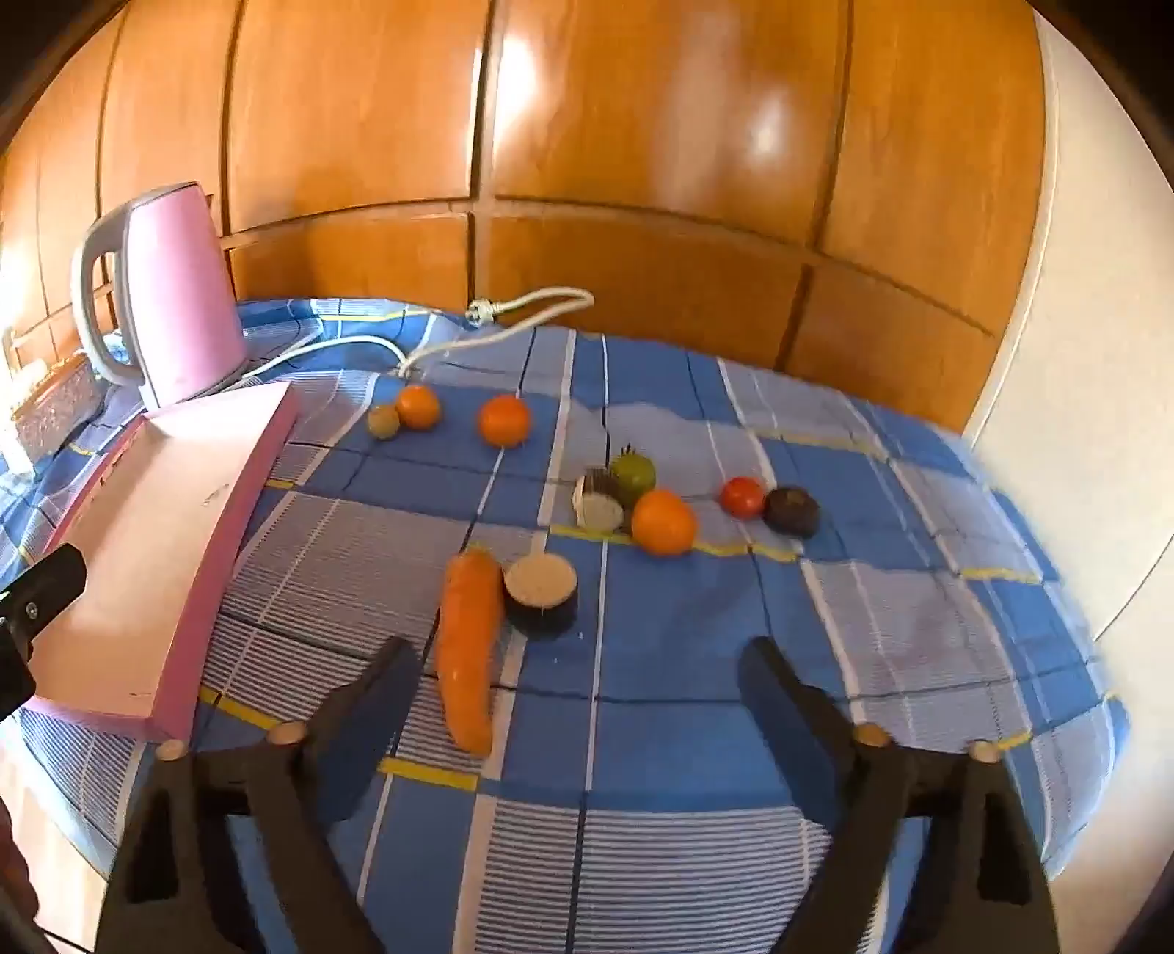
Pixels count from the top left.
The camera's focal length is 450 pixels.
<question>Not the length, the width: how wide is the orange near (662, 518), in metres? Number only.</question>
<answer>0.037</answer>
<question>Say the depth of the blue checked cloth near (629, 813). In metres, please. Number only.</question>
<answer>0.144</answer>
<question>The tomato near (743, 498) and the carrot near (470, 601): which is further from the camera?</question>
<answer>tomato</answer>
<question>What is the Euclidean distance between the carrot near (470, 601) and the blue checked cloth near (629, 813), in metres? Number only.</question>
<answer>0.112</answer>
